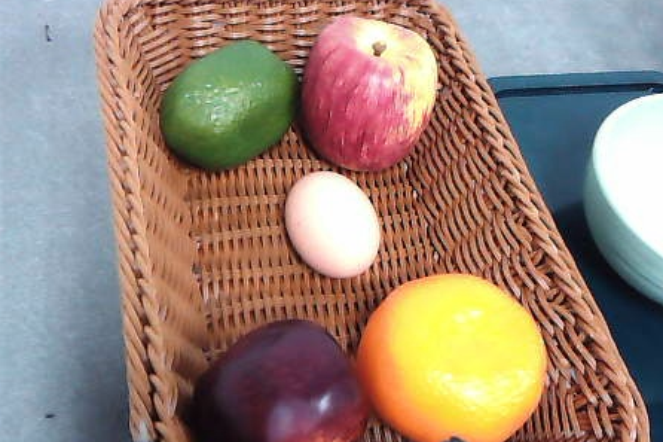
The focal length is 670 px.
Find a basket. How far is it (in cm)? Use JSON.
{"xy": [211, 270], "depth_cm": 33.7}
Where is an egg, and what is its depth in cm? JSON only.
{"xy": [333, 228], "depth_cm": 31.9}
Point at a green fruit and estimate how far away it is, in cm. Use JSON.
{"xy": [228, 109], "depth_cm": 33.1}
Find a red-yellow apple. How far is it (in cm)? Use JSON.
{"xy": [369, 84], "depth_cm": 32.8}
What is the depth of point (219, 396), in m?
0.25
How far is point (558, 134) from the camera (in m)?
0.44
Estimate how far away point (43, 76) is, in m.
0.41
